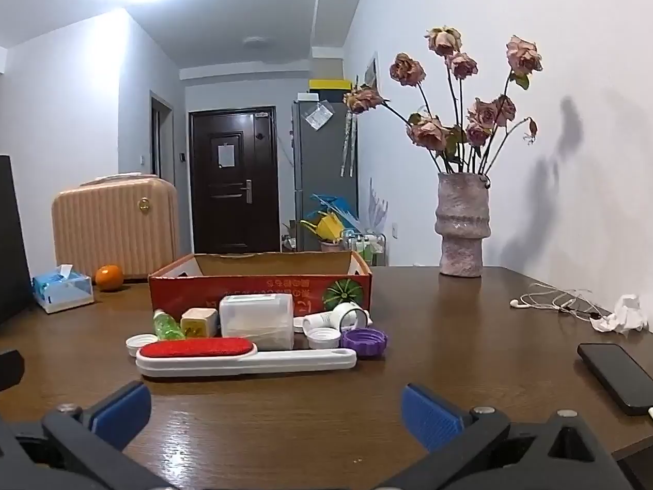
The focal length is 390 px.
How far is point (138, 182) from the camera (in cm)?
80.6
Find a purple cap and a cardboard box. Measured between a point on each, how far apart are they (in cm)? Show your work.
Purple cap: pixel (369, 342), depth ~ 42.3 cm
Cardboard box: pixel (321, 281), depth ~ 53.5 cm
Offset in the image plane ~ 8.3 cm
Depth offset = 53.5 - 42.3 = 11.2 cm
Distance = sqrt(offset in the image plane**2 + depth offset**2) = sqrt(8.3**2 + 11.2**2) = 13.9 cm
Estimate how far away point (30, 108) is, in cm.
266.2
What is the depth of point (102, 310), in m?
0.643
